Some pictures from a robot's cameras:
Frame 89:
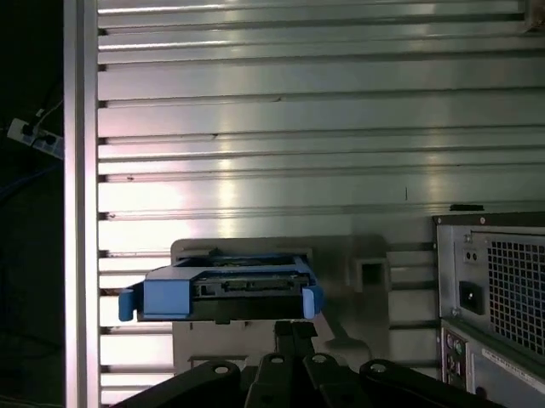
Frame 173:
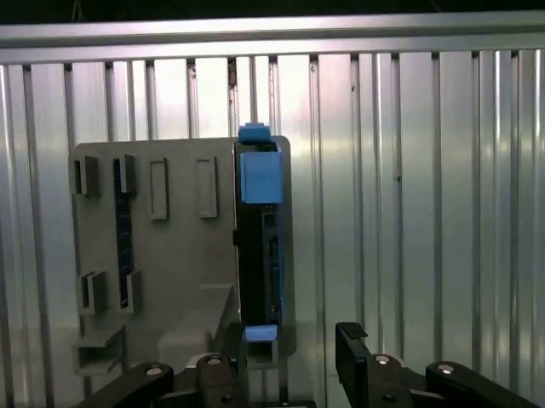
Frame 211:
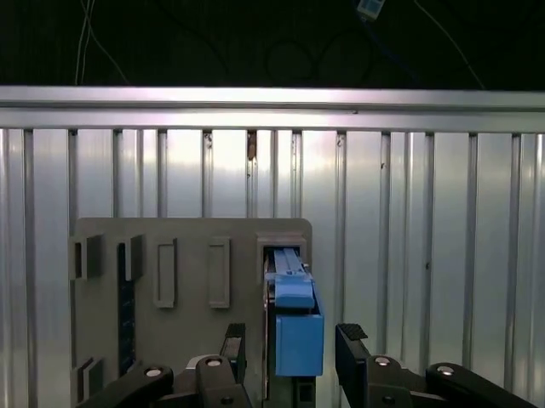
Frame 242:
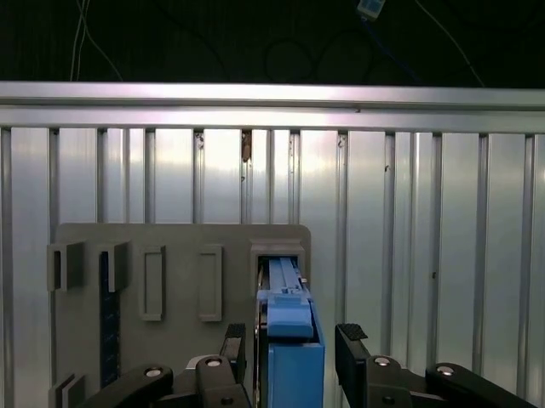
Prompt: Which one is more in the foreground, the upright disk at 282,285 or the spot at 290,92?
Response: upright disk at 282,285

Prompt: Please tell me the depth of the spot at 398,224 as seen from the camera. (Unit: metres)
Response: 0.286

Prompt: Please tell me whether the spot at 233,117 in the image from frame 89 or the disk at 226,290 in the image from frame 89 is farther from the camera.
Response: spot at 233,117 in the image from frame 89

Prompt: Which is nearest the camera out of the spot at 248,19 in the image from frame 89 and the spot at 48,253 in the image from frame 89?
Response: spot at 248,19 in the image from frame 89

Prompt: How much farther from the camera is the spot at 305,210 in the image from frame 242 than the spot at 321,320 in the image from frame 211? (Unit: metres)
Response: 0.139

